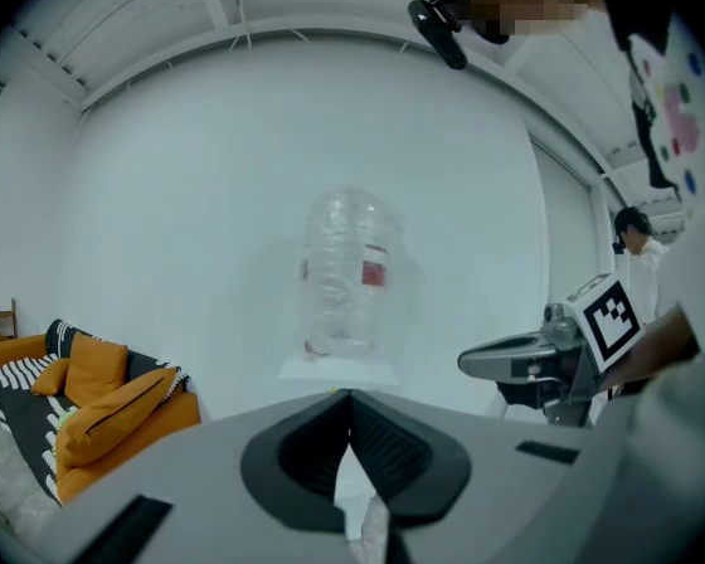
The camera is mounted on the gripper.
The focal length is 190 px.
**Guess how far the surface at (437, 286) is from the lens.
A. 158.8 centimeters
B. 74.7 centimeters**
B.

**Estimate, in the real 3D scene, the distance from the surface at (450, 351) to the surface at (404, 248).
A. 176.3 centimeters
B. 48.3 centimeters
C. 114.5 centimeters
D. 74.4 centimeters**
B.

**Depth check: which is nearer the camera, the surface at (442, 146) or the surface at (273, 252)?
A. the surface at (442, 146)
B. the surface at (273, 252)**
B.

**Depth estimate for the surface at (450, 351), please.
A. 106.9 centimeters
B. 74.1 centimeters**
B.

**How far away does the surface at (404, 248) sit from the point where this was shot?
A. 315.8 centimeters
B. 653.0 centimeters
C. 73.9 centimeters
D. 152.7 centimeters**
C.

